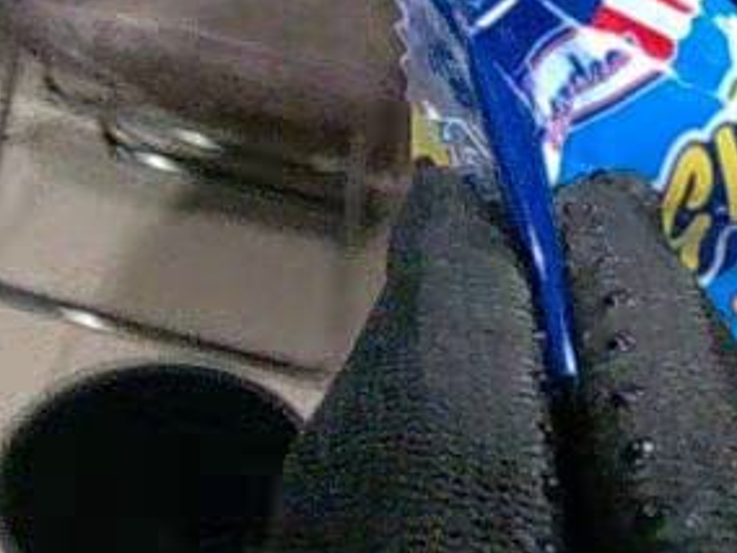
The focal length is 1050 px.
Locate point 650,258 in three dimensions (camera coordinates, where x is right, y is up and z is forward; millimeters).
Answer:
(21, 1, 75)

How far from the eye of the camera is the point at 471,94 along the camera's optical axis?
9.9cm

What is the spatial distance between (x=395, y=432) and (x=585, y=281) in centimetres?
2.0

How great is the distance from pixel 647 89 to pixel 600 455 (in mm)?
61

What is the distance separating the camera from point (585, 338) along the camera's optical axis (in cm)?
7.1

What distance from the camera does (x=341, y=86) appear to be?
1117 millimetres

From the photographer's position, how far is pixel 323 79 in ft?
3.666

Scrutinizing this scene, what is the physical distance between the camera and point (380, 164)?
1211mm

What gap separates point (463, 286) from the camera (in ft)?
0.234

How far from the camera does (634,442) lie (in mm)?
63

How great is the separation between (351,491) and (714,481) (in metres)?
0.020

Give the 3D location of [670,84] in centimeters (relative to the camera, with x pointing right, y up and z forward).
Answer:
(3.4, 2.2, 11.6)

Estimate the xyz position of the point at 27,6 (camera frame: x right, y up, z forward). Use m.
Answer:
(-0.373, 0.295, 1.141)

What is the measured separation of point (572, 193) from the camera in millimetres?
91

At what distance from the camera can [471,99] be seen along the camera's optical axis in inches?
3.89
